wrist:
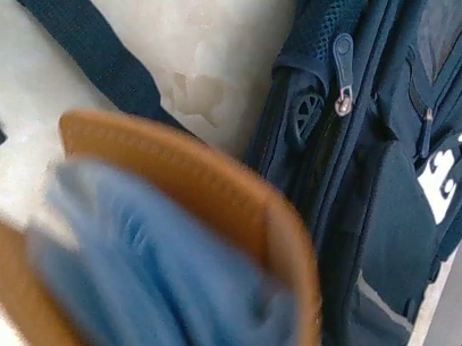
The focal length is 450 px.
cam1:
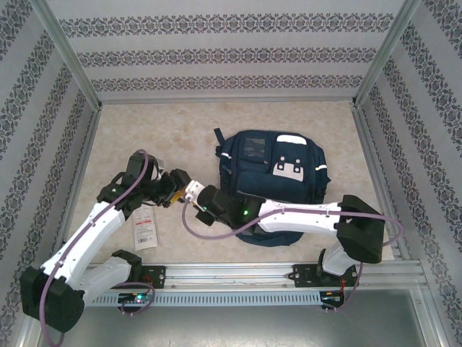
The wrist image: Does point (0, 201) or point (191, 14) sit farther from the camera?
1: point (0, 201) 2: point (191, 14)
2
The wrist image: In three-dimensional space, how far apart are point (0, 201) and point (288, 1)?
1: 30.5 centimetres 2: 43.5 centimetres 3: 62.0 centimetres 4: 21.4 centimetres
4
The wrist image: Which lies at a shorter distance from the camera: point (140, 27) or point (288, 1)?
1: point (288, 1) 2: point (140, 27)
2
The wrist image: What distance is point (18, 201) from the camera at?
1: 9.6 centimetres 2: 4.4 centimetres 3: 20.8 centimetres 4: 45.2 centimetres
3
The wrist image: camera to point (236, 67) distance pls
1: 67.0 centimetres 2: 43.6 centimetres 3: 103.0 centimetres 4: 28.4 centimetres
4
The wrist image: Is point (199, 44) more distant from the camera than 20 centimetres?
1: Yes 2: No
1
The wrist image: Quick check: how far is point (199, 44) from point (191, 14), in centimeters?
1.7 centimetres
